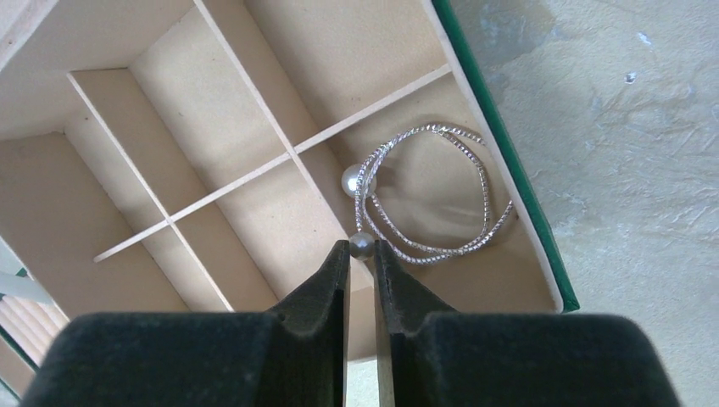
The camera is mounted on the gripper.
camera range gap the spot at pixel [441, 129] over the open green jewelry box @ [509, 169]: 2.2 inches
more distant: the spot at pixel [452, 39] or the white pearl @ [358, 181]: the white pearl @ [358, 181]
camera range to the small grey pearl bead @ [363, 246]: 5.6 inches
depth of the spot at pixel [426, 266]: 7.0 inches
